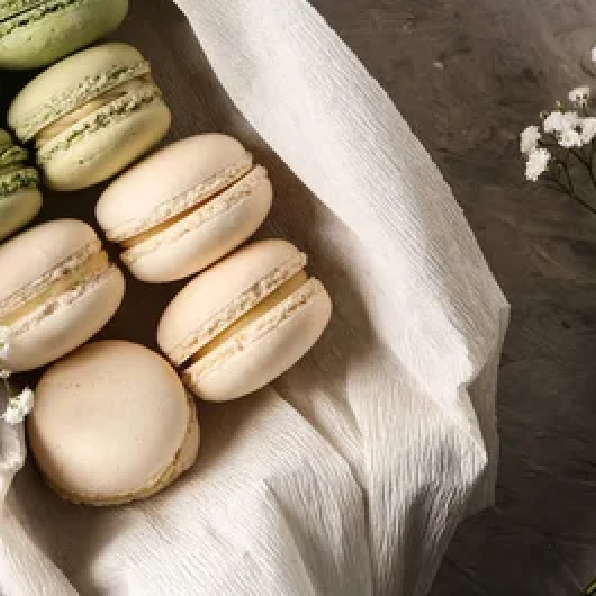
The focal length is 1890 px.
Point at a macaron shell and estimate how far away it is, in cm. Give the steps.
Location: (111, 423)
Opposite edges: (30, 450), (187, 396)
Size in the image = √((187 − 30)² + (450 − 396)²) = 166 px
Real size ≈ 4.4 cm
Depth = focal length × real size / size in the image = 1890 × 4.4 / 166 = 50.1 cm
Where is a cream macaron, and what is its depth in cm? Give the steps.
Location: (244, 320)
Opposite edges: (181, 369), (309, 275)
Size in the image = √((309 − 181)² + (369 − 275)²) = 159 px
Real size ≈ 4.2 cm
Depth = focal length × real size / size in the image = 1890 × 4.2 / 159 = 49.9 cm
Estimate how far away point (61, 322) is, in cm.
49.1
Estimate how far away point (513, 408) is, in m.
0.564
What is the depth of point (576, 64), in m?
0.565
